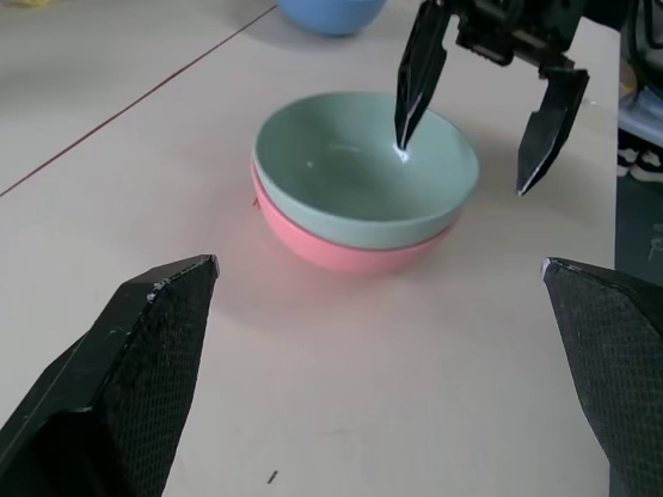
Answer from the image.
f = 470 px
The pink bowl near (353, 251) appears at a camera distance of 245mm.
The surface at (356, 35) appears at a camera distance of 481mm.
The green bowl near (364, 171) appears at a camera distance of 323mm.
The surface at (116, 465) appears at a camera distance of 62mm.
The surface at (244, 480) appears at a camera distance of 208mm.
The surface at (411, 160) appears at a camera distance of 312mm.
